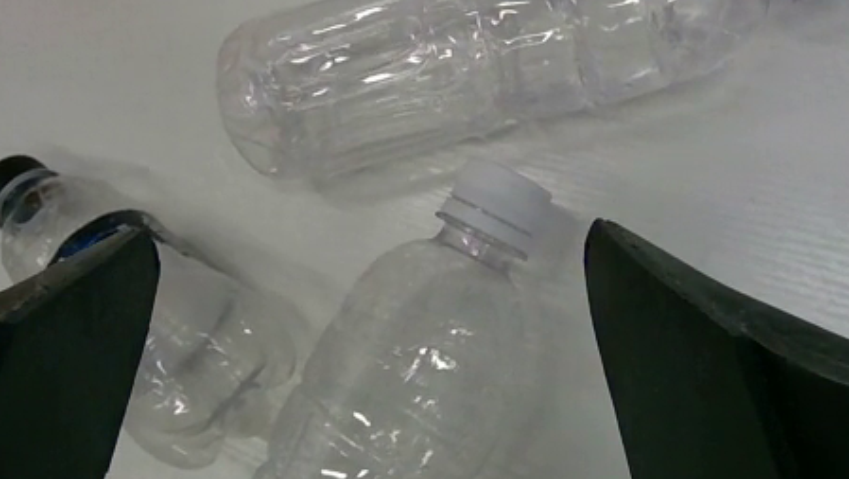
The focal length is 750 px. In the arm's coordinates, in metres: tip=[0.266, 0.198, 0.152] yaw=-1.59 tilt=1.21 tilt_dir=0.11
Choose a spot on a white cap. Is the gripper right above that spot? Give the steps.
White cap: at (494, 199)
Spot straight below the gripper: (477, 292)
Error right in the image ≈ 0.007 m
Error up in the image ≈ 0.027 m
Image right, in the arm's axes = (cos(yaw), sin(yaw)) = (cos(-1.59), sin(-1.59)) = (-0.019, -1.000)
Image up, in the arm's axes = (-sin(yaw), cos(yaw)) = (1.000, -0.019)
Move = error right * image right + error up * image up = 0.007 * (-0.019, -1.000) + 0.027 * (1.000, -0.019) = (0.027, -0.008) m
Goal = tip + move = (0.266, 0.198) + (0.027, -0.008) = (0.293, 0.190) m
Length of the move = sqrt(0.027^2 + (-0.008)^2) = 0.028 m
Lined up (within 0.02 m)? 0.028 >= 0.02, so no
